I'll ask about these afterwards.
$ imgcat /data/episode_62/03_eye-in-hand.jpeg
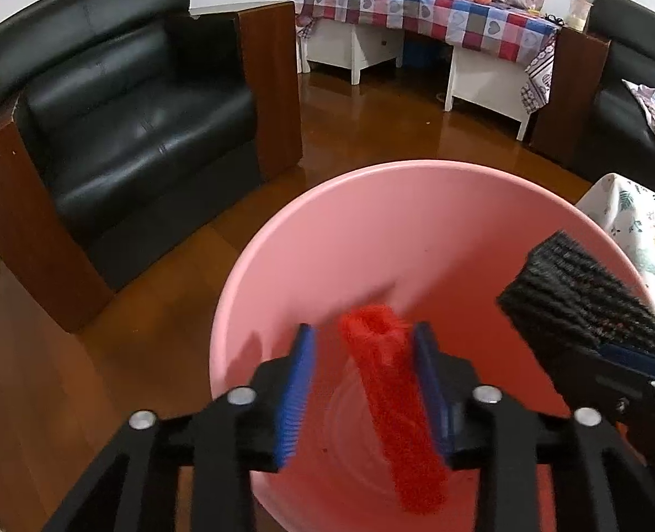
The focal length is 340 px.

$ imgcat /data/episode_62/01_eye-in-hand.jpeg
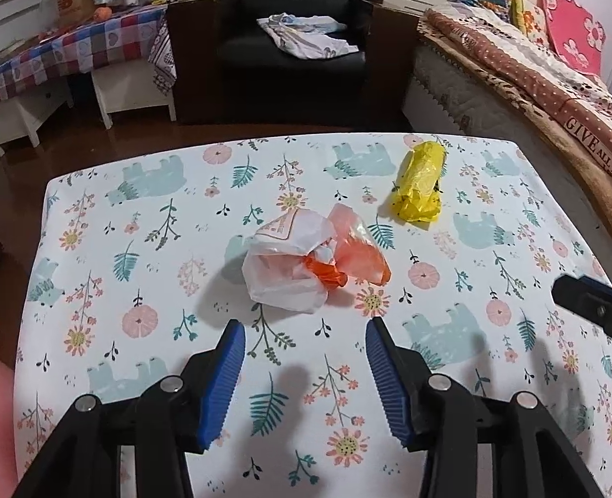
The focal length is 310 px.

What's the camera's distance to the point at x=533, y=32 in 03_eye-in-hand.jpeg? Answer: It's roughly 82.7 cm from the lens.
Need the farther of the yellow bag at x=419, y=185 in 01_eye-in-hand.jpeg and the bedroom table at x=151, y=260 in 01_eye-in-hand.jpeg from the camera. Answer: The yellow bag is farther.
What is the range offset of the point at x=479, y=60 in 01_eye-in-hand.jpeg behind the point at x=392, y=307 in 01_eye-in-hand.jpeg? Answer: Close to 46.9 cm.
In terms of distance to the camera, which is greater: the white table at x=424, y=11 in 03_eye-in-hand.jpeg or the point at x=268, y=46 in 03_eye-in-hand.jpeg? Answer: The white table at x=424, y=11 in 03_eye-in-hand.jpeg is more distant.
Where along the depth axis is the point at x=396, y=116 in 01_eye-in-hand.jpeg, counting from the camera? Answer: Roughly 115.6 cm from the viewpoint.
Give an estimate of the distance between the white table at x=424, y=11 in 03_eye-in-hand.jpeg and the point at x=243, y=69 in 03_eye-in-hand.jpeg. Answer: approx 86.8 cm
